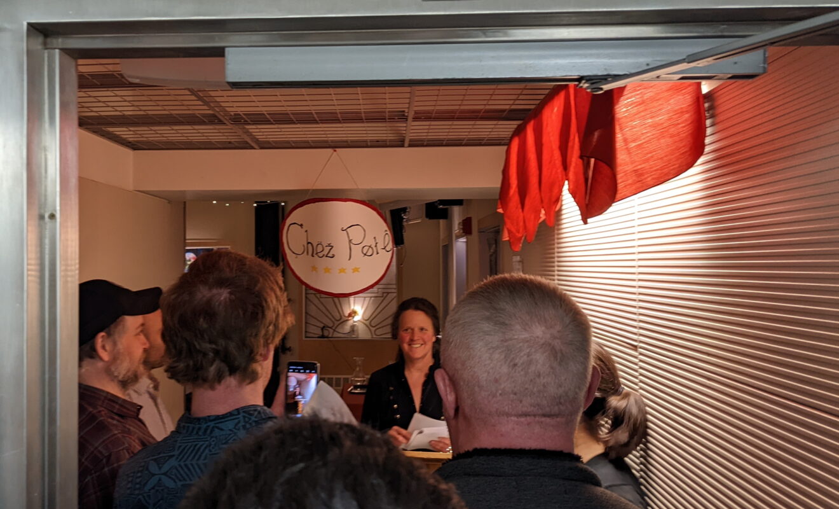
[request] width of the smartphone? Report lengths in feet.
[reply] 0.2 ft wide.
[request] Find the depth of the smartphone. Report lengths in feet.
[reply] Roughly 7.1 ft.
